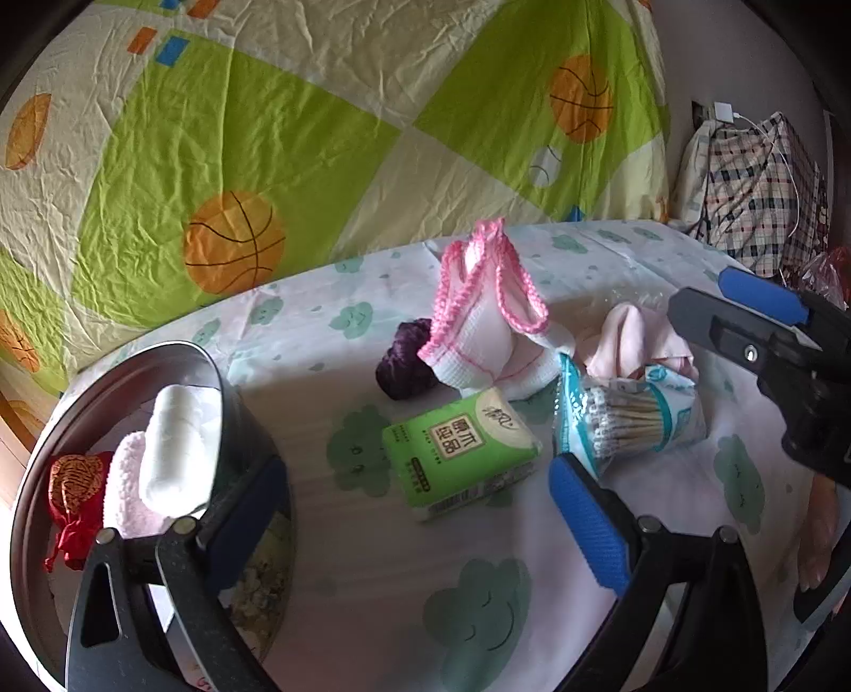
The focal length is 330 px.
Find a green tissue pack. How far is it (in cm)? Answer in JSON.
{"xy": [459, 452], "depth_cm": 14.6}
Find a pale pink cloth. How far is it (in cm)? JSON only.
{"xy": [636, 337], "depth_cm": 16.3}
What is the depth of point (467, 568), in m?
0.13
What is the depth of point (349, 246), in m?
0.42
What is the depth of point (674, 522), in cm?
11.4
